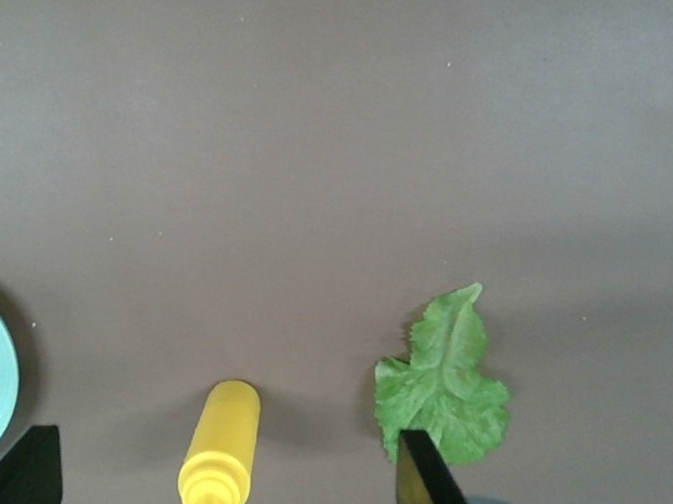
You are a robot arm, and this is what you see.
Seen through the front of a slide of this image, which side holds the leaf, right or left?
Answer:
right
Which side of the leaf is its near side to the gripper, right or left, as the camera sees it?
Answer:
left
